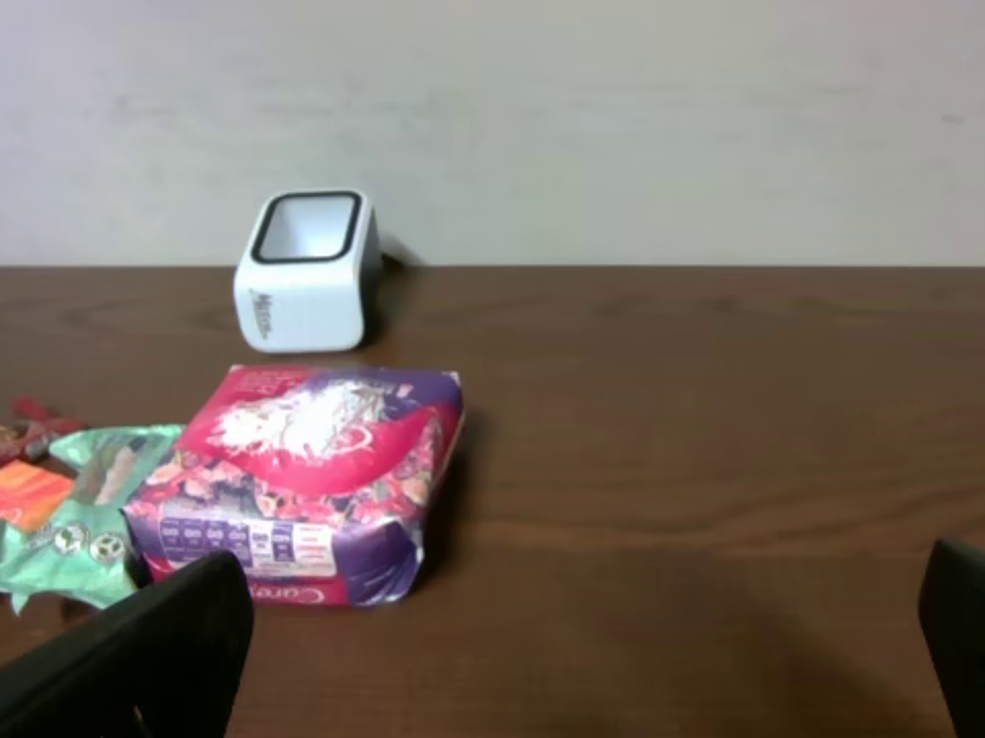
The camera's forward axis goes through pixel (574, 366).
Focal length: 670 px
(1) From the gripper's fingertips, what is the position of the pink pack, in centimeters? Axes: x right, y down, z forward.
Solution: (-11.2, 1.4, 18.2)
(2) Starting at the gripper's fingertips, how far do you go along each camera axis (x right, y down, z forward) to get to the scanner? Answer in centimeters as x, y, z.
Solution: (-18.5, -10.1, 36.1)
